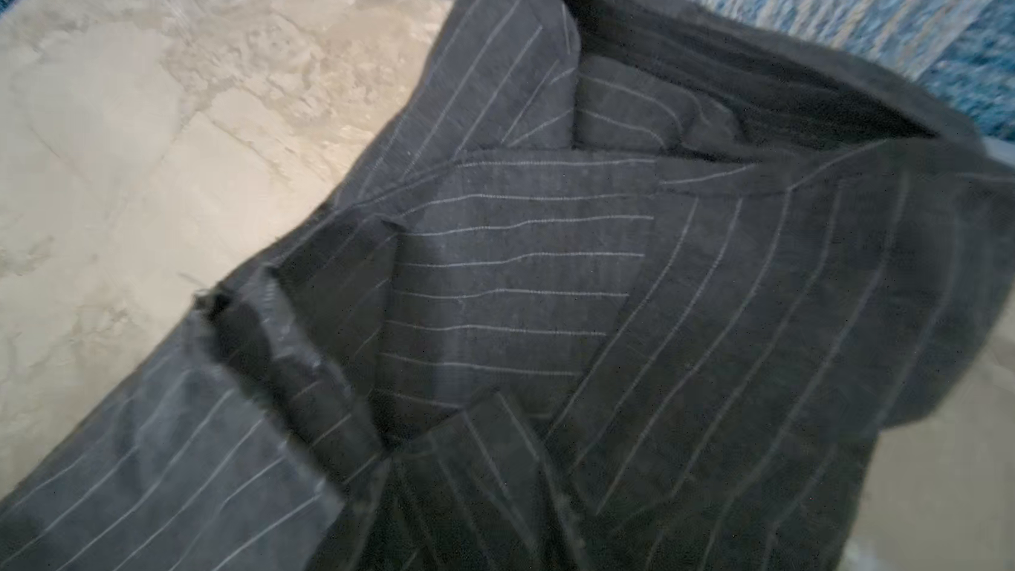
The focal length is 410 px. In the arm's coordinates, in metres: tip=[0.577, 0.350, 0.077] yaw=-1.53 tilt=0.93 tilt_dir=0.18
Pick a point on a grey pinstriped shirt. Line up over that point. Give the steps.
Grey pinstriped shirt: at (518, 277)
Going straight down, the gripper lands at: (488, 484)
Gap right in the picture ≈ 0.017 m
Gap up in the picture ≈ 0.064 m
Picture right, in the arm's axes = (cos(yaw), sin(yaw)) = (cos(-1.53), sin(-1.53)) = (0.041, -0.999)
Picture up, in the arm's axes = (-sin(yaw), cos(yaw)) = (0.999, 0.041)
Move = gap right × picture right + gap up × picture up = 0.017 × (0.041, -0.999) + 0.064 × (0.999, 0.041) = (0.065, -0.014) m
New position = tip + move = (0.577, 0.350) + (0.065, -0.014) = (0.642, 0.336) m
Length of the move = √(0.065² + (-0.014)²) = 0.066 m
Lined up before moving (within 0.02 m)? 0.066 ≥ 0.02, so no
